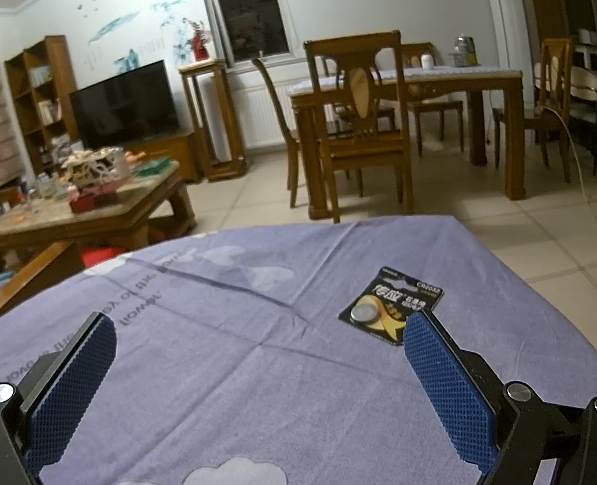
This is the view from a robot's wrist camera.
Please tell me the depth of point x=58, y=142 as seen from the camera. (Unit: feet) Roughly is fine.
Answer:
10 feet
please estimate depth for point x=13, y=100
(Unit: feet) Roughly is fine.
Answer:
9 feet
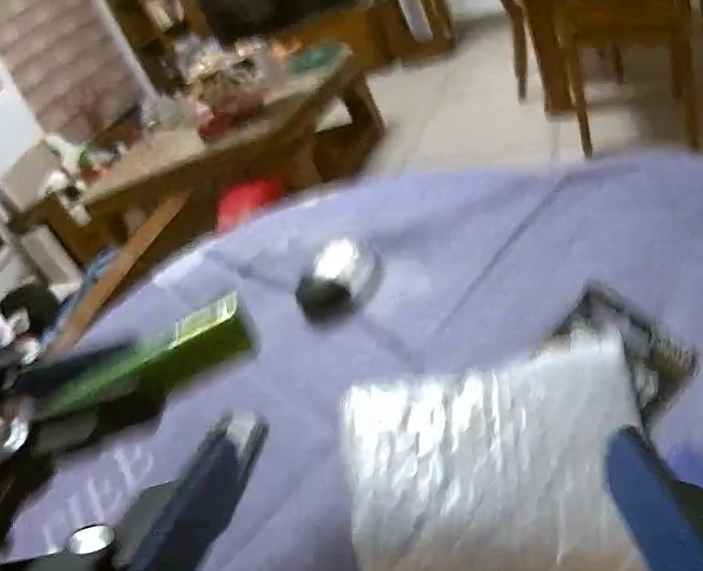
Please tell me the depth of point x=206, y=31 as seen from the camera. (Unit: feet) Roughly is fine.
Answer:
11 feet
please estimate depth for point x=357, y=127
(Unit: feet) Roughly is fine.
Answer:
7 feet
